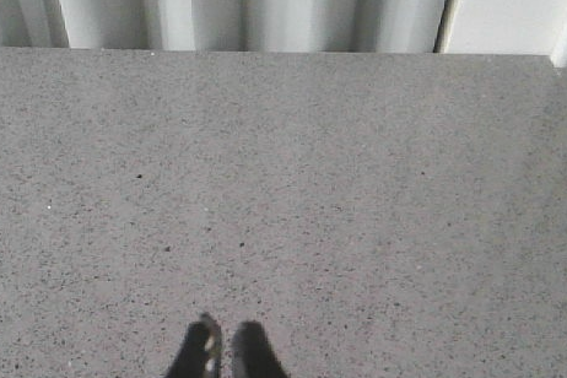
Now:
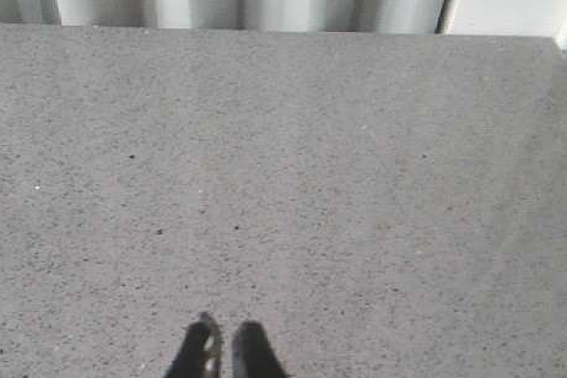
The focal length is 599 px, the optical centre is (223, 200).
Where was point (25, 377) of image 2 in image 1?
out of view
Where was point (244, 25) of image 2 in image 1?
[247, 47]
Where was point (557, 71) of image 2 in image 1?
[553, 89]
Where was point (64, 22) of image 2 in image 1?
[72, 45]
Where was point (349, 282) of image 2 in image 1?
[351, 297]
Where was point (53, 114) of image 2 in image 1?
[63, 135]
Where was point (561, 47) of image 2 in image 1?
[556, 65]
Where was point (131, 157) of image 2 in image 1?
[139, 177]
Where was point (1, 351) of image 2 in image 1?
[17, 366]
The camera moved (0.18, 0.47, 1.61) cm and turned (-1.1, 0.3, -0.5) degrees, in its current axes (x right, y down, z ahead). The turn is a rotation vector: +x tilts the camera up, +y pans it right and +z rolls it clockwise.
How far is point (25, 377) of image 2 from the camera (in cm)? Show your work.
Match in image 1: out of view, so can't triangulate
Depth: about 38.2 cm
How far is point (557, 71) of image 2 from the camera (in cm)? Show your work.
Match in image 1: (553, 89)
Lens distortion: small
Corrected for the turn = (553, 89) rotated by (1.1, -0.3, 0.5) degrees = (551, 80)
Shift in y = 80 - 71 = 9 px, too small to triangulate
Depth: about 59.9 cm
